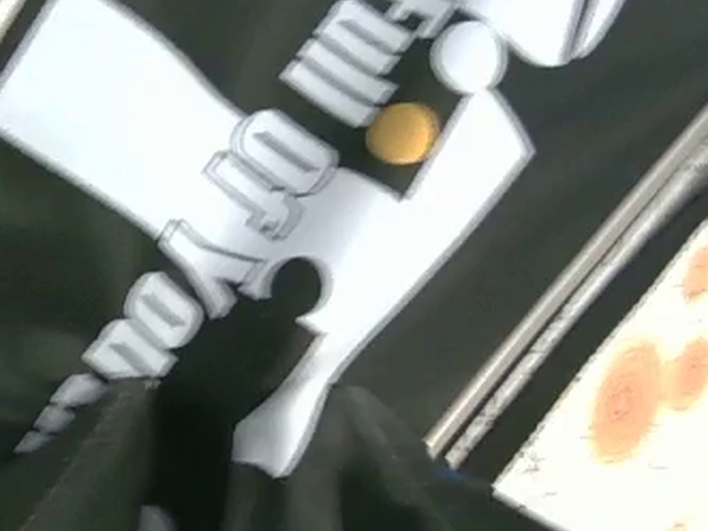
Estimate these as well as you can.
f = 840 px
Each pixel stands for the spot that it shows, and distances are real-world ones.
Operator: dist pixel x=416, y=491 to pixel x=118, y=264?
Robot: It's about 8.6 cm.
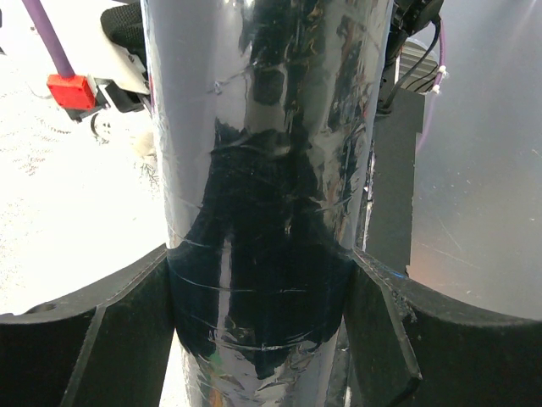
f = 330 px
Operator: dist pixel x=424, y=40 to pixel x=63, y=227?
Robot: It's about 55.0 cm.
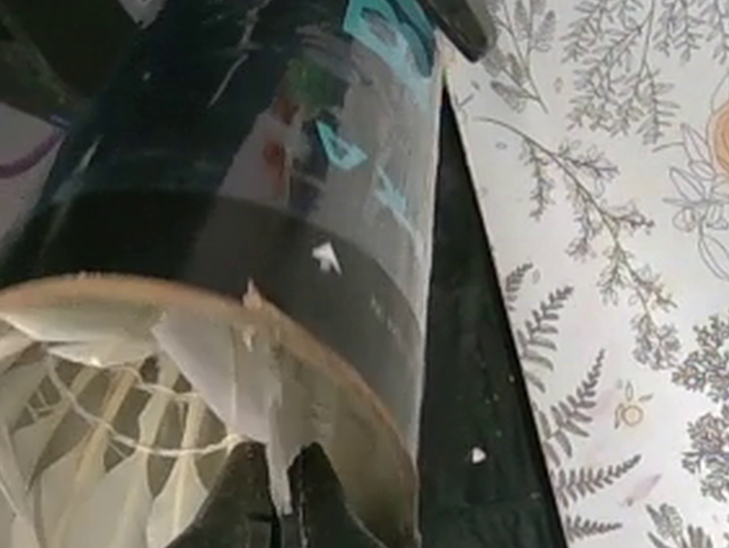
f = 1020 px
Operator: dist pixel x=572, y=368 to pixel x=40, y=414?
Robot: It's about 30.3 cm.
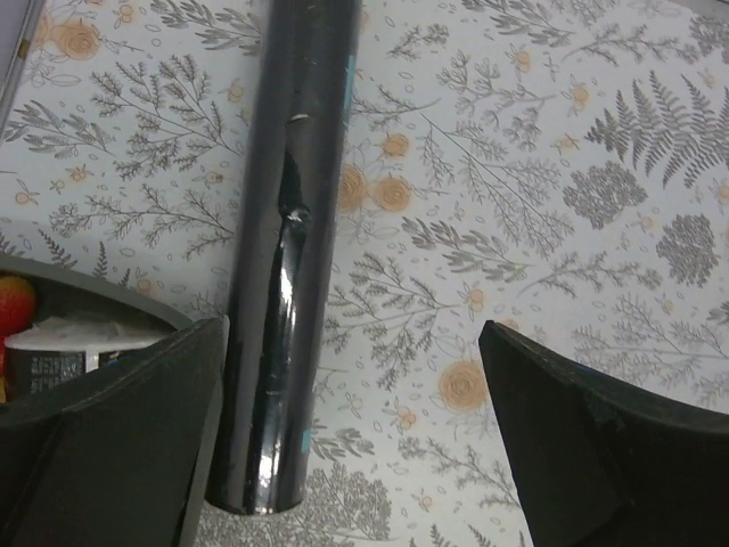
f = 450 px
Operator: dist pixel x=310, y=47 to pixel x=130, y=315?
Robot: It's about 20.8 cm.
